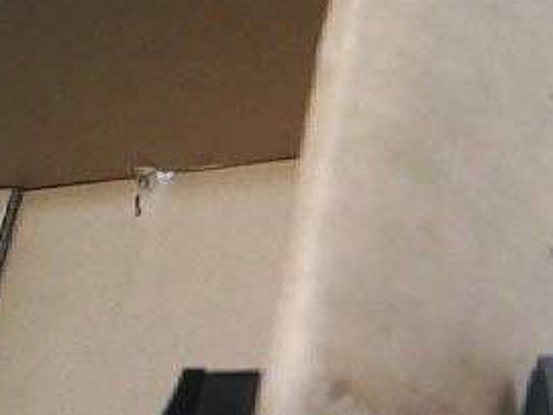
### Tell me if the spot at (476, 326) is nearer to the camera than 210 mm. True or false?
true

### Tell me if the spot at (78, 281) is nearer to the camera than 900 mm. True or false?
true

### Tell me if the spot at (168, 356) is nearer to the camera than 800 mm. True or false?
true

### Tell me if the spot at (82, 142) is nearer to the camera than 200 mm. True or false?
false

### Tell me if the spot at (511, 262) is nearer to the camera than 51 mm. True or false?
false

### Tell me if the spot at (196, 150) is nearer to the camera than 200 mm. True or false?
false

